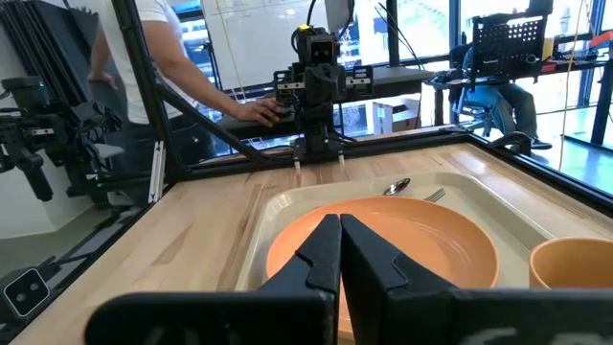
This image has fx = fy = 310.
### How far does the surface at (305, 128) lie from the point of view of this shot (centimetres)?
74.9 centimetres

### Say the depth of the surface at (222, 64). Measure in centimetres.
327.1 centimetres

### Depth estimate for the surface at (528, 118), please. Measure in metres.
2.889 metres

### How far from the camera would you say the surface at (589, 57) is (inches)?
97.1 inches

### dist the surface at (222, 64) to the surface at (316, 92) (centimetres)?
306.1 centimetres

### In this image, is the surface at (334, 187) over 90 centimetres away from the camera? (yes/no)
No

